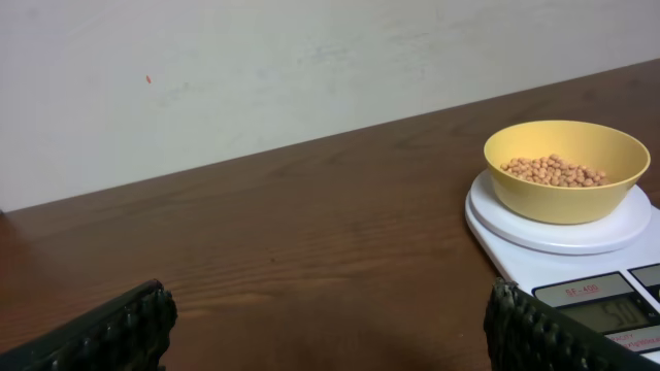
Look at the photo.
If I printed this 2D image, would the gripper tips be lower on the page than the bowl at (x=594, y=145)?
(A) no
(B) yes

(B) yes

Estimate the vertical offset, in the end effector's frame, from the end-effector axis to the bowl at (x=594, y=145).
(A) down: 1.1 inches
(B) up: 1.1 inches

(A) down: 1.1 inches

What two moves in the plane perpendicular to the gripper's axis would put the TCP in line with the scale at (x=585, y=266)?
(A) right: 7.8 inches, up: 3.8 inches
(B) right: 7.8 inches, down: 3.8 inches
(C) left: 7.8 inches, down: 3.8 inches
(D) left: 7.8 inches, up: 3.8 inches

(B) right: 7.8 inches, down: 3.8 inches

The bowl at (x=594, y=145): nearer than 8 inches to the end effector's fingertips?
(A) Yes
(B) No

(B) No

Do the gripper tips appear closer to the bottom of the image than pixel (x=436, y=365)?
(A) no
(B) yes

(A) no

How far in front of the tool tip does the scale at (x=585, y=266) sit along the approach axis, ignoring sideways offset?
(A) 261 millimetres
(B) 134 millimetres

(B) 134 millimetres

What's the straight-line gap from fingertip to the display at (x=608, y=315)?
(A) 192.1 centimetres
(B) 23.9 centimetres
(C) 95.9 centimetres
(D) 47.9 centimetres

(B) 23.9 centimetres

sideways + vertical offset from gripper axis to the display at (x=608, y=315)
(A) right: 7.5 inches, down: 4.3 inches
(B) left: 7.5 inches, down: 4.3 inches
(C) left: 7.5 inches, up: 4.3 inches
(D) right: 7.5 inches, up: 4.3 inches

(A) right: 7.5 inches, down: 4.3 inches

